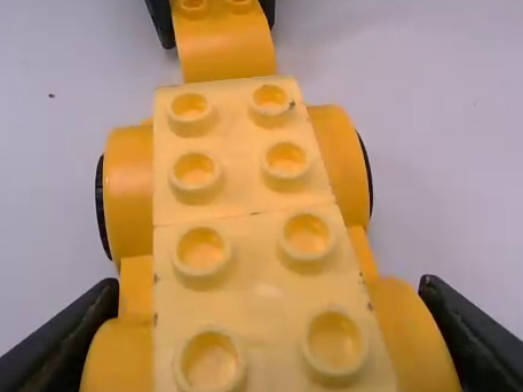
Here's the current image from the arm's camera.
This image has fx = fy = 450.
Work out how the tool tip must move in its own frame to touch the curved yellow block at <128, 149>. Left: 3.1 cm / up: 2.9 cm / forward: 1.4 cm.
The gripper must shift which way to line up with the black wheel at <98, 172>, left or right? Left.
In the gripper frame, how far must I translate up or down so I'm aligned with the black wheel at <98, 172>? Up: 2.2 cm.
